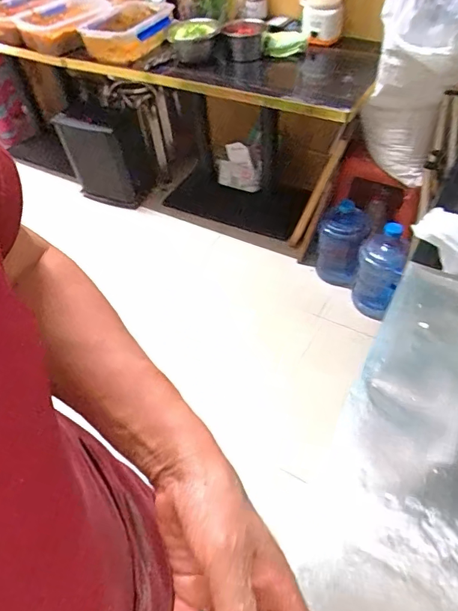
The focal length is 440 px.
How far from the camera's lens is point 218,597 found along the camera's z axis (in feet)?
0.867

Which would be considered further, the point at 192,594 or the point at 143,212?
the point at 143,212

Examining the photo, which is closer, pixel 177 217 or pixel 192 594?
pixel 192 594

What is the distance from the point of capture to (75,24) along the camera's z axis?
174.4cm

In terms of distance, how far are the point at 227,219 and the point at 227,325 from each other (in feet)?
1.789

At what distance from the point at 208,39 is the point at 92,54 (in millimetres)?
520

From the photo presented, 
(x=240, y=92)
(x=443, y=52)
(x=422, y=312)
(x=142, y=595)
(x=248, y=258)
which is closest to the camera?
(x=142, y=595)

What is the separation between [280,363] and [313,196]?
0.696m

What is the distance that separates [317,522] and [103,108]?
2.477 meters

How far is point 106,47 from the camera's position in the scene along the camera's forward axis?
66.50 inches

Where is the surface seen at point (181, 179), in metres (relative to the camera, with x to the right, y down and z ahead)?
(-0.261, -0.692, 2.380)

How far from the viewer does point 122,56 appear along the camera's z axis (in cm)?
169.6

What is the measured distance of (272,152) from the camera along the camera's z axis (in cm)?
191.7

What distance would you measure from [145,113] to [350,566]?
7.418 feet

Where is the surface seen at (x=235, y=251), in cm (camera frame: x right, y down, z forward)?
(3.0, -25.9, 208.2)

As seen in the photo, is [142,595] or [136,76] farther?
[136,76]

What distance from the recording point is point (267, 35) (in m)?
1.530

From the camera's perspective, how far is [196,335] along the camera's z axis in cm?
226.3

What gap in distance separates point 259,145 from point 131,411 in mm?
1802

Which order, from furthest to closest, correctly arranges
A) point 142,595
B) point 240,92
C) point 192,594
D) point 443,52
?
point 240,92, point 443,52, point 142,595, point 192,594

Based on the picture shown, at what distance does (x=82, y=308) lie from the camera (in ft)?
1.189

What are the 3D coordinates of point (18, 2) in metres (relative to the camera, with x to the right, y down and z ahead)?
(-0.933, -1.342, 1.904)

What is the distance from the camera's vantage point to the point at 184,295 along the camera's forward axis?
2.307 meters
